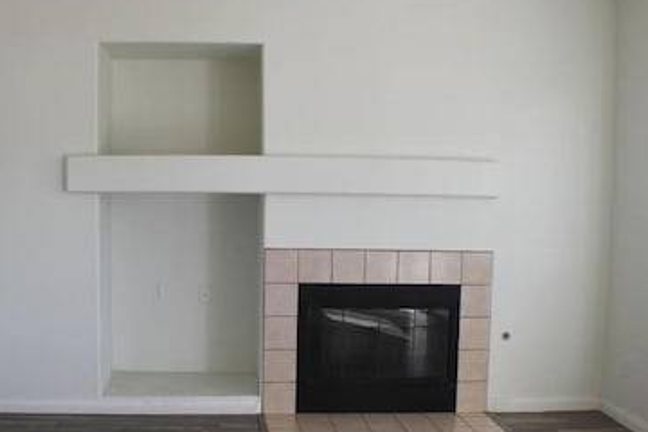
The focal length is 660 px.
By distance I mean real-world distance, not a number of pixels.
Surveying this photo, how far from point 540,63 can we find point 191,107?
84.5 inches

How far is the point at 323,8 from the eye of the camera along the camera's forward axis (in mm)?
3993

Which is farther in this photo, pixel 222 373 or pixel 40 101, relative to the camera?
pixel 222 373

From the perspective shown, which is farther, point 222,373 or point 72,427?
point 222,373

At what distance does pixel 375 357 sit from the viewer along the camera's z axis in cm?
414

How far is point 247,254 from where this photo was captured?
445 centimetres

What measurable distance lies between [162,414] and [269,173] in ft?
5.19

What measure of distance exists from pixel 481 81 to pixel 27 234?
112 inches

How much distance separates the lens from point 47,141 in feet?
12.3

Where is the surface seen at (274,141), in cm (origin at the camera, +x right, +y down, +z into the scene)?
(-30, -44, 396)

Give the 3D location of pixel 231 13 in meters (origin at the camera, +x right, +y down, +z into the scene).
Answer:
(-0.54, -1.16, 3.89)

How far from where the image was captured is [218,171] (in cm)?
382

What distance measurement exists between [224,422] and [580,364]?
2257 mm

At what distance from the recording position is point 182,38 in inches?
152

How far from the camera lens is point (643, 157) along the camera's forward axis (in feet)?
13.4

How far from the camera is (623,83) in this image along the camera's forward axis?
14.0 ft

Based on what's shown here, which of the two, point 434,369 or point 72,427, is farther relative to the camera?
point 434,369

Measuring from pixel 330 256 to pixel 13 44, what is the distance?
7.30 feet

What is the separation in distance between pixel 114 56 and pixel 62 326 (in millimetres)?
1738

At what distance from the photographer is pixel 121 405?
3806mm

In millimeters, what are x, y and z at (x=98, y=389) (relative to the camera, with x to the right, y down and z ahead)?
(-1355, 1044, 3783)
